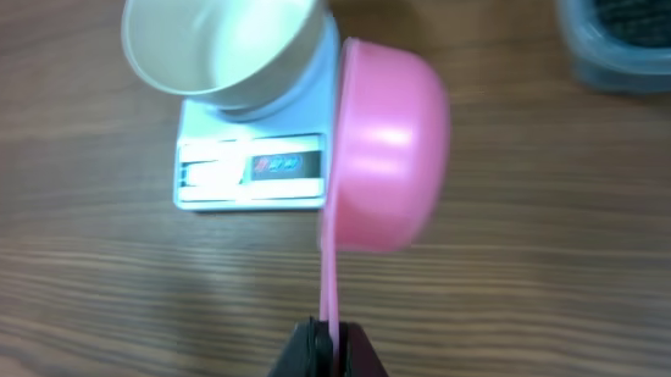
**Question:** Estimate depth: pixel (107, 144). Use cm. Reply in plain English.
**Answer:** The picture puts pixel (107, 144) at a depth of 43.2 centimetres.

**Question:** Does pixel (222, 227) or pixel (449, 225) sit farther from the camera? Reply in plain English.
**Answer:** Seen from the camera, of pixel (222, 227) and pixel (449, 225) the further one is pixel (222, 227).

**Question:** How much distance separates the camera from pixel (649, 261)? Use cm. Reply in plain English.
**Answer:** The z-distance from the camera to pixel (649, 261) is 26.7 centimetres.

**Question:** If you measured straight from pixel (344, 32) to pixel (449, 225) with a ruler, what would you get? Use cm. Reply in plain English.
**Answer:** Taking depth into account, pixel (344, 32) and pixel (449, 225) are 20.8 centimetres apart.

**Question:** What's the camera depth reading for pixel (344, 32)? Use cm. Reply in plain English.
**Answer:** Relative to the camera, pixel (344, 32) sits at a depth of 38.2 centimetres.

